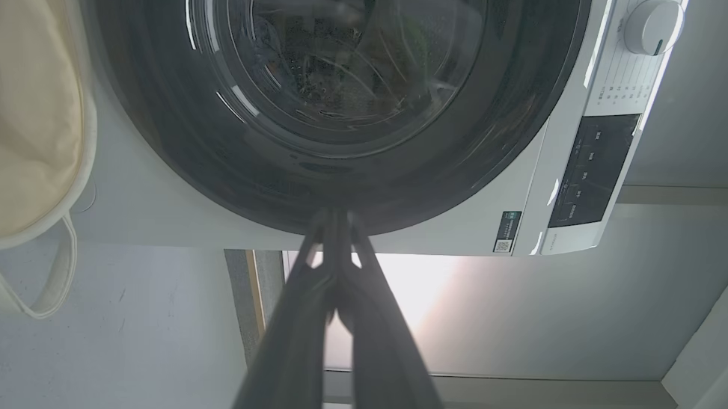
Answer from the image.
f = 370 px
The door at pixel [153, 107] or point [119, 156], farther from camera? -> That's point [119, 156].
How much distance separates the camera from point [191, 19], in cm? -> The depth is 38.0 cm.
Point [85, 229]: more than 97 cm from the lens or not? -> no
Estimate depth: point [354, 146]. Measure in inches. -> That's 18.1 in.
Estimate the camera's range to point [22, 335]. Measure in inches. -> 21.7 in from the camera.
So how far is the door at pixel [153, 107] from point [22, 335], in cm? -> Best guess: 46.6 cm.
